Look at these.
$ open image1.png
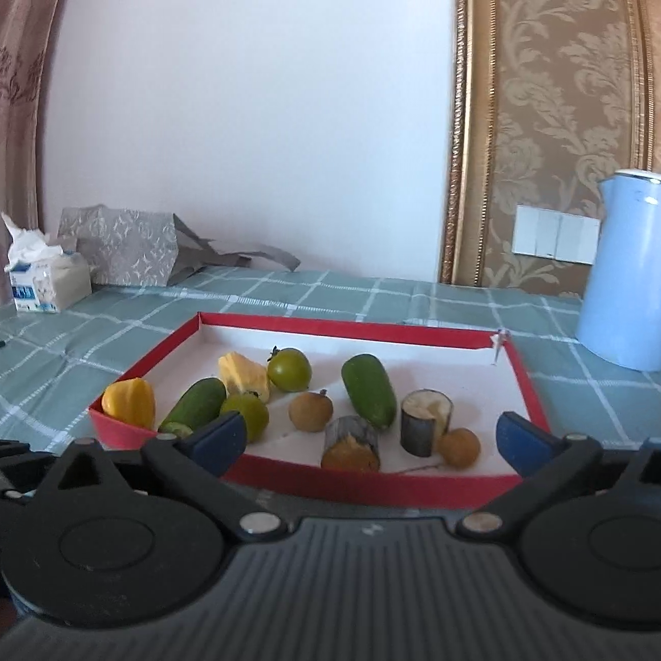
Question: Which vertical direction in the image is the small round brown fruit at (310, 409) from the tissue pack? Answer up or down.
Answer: down

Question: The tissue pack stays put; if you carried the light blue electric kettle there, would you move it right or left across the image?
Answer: left

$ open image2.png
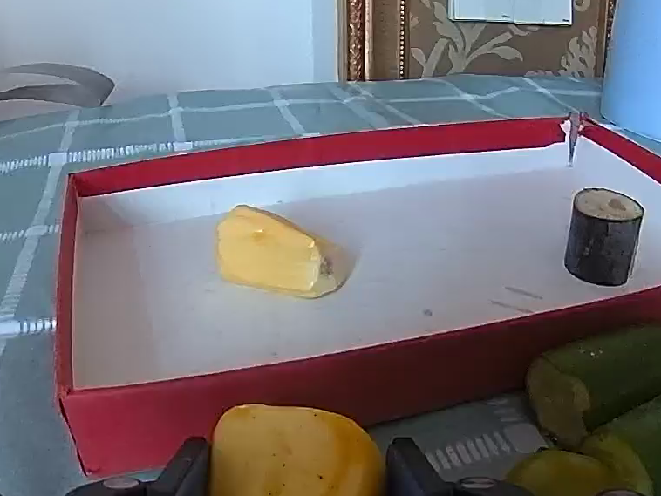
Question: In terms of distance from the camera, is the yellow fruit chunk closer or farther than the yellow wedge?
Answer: closer

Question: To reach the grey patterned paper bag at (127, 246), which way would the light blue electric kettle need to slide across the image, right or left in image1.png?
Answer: left

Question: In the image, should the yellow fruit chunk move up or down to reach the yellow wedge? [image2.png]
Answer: up

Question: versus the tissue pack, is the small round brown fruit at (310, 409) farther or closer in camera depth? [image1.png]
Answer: closer

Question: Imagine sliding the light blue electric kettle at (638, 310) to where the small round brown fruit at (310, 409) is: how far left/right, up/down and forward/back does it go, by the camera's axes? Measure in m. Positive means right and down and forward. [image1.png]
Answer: (-0.356, +0.075, -0.107)

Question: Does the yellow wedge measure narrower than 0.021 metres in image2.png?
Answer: no

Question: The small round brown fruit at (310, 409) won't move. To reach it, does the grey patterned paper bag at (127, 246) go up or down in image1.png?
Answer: down

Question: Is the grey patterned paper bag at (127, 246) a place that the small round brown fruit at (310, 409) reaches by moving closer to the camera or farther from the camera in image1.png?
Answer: farther

